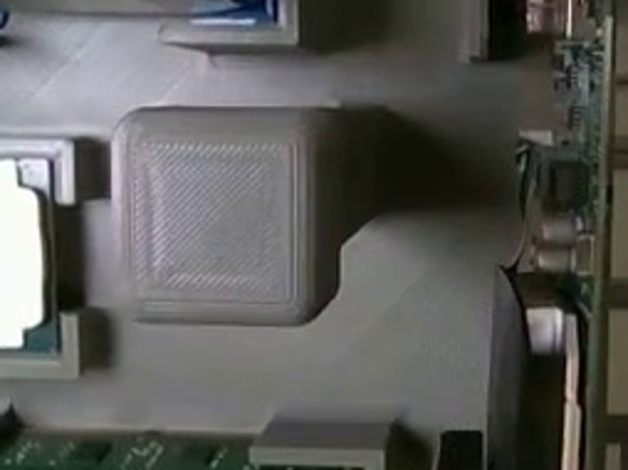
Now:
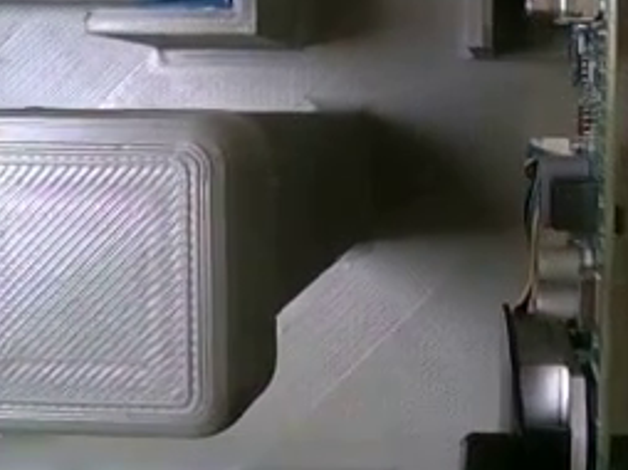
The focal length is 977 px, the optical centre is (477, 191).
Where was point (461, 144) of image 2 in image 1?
[461, 134]
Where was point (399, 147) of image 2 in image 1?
[409, 136]
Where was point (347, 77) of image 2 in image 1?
[366, 79]
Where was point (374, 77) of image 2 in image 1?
[389, 79]
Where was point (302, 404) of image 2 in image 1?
[328, 351]
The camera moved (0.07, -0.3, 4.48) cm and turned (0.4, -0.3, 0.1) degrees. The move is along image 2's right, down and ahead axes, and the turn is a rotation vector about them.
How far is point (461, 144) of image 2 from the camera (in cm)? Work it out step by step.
Match in image 1: (461, 134)
Lens distortion: small
Without the rotation = (461, 134) rotated by (-0.4, 0.3, -0.1) degrees = (466, 141)
Parallax in x = 466 − 461 = 5 px, too small to triangulate
Depth by eye ≈ 22.2 cm
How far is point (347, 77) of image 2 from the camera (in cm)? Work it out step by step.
Match in image 1: (366, 79)
Lens distortion: small
Without the rotation = (366, 79) rotated by (-0.4, 0.3, -0.1) degrees = (371, 86)
Parallax in x = 371 − 347 = 24 px
Pixels from centre = 371 − 477 = -106 px
Depth = (focal length × move right − pixels from centre × move ahead) ÷ parallax = (977 × 0.07 − (-106) × 4.48) ÷ 24 = (68.39 − (-474.88)) ÷ 24 = 543.27 ÷ 24 = 22.6 cm
